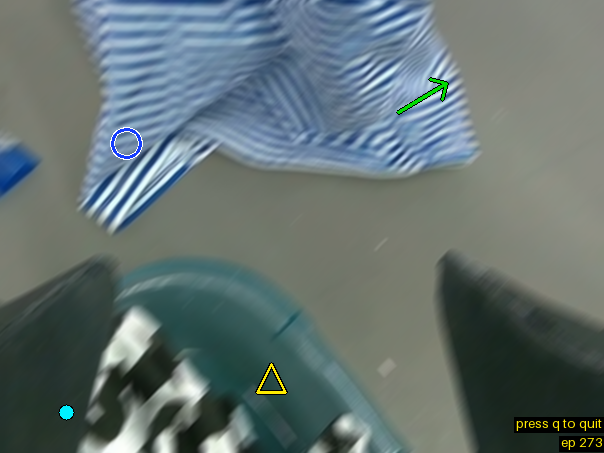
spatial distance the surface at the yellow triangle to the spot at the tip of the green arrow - 279 mm
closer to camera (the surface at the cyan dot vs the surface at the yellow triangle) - the surface at the cyan dot
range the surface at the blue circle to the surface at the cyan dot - 279 mm
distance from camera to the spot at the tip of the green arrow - 457 mm
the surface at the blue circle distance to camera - 366 mm
